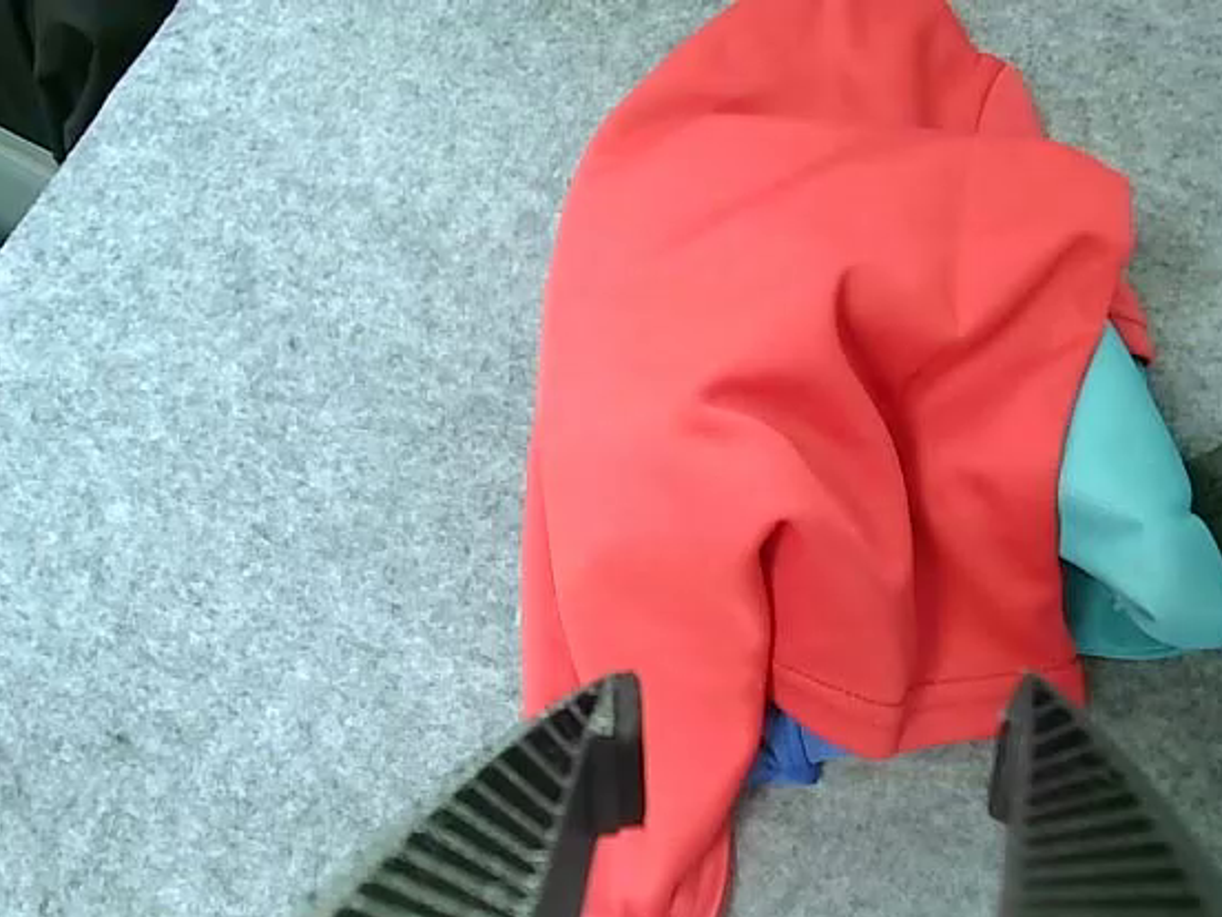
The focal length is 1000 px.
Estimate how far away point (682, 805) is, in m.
0.26
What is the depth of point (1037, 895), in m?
0.09
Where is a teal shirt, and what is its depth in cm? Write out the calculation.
Location: (1123, 510)
Opposite edges: (1060, 527), (1188, 478)
Size in pixels = √((1188 − 1060)² + (527 − 478)²) = 137 px
Actual size ≈ 3.4 cm
Depth = focal length × actual size / size in pixels = 1000 × 3.4 / 137 = 24.8 cm
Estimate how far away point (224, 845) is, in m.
0.32
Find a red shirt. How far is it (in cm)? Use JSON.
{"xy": [815, 377], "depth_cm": 22.3}
